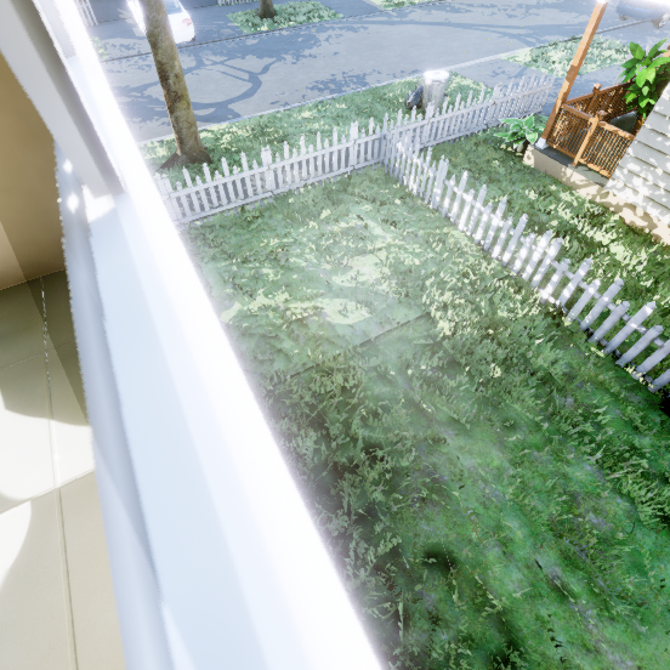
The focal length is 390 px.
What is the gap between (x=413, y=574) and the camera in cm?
422

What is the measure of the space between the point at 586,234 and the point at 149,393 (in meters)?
8.83

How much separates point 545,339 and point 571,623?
3.56m

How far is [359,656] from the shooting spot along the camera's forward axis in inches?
9.8

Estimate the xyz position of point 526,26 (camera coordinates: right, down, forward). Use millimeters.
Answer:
(7921, -12849, 15649)

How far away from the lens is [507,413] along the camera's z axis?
17.3ft

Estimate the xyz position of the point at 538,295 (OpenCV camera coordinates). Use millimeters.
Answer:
(3353, -667, 6454)

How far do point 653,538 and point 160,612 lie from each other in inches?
231

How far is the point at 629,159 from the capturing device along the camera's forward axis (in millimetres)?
7105

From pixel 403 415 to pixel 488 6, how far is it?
2126 cm

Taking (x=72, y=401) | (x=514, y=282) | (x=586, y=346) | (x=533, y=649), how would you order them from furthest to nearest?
(x=514, y=282)
(x=586, y=346)
(x=533, y=649)
(x=72, y=401)

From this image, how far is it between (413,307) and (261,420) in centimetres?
613

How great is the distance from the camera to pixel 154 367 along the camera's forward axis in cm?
31

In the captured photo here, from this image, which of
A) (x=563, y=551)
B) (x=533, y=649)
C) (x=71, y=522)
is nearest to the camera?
(x=71, y=522)

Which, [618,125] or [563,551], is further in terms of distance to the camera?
[618,125]

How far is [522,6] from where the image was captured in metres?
17.3

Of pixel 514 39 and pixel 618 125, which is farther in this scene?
pixel 514 39

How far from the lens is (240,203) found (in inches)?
311

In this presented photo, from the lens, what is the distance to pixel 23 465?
109 centimetres

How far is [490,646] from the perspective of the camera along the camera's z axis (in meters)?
3.87

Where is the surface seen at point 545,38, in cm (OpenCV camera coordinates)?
(822, -1163, 1478)

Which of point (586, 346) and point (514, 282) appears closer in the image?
point (586, 346)

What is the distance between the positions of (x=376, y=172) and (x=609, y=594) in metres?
8.11
